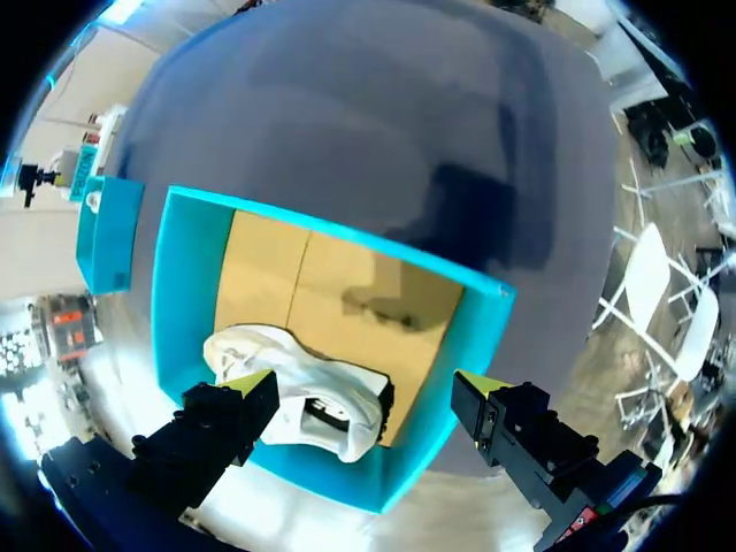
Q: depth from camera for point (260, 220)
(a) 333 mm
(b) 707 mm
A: a
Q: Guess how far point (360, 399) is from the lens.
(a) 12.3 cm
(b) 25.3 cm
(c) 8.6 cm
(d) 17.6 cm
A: b
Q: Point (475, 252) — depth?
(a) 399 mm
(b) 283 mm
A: b
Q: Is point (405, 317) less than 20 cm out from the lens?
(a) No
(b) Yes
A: a
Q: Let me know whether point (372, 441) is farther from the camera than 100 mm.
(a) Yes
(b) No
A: a
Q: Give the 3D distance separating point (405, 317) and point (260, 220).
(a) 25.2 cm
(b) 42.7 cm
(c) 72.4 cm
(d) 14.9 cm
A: a
